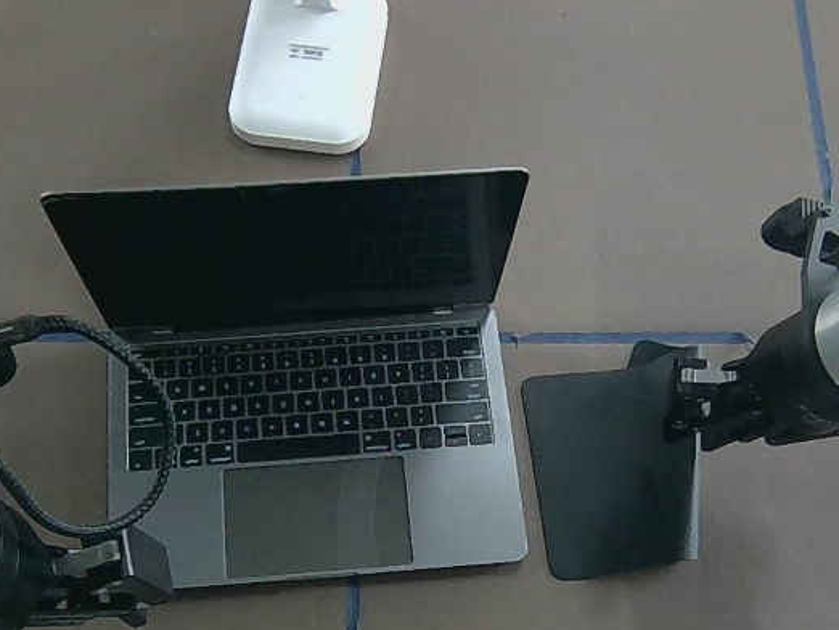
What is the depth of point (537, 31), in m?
1.012
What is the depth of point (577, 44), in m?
1.003
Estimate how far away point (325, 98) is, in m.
0.947
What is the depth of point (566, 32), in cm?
101.1
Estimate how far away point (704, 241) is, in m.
0.933
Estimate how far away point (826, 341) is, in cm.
63.3
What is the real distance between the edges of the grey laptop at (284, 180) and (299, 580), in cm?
33.8
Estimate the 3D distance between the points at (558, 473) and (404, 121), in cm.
34.6
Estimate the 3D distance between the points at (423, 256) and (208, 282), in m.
0.174
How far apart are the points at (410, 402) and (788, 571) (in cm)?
30.8
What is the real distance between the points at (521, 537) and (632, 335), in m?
0.198
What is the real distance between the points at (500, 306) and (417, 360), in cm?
8.3
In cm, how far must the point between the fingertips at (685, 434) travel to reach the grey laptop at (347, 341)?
26.9
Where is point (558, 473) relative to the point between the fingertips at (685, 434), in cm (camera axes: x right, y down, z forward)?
-8.8, 2.8, 3.0
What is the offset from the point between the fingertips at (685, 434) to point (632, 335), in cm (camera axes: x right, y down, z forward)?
-2.3, -8.2, 7.3
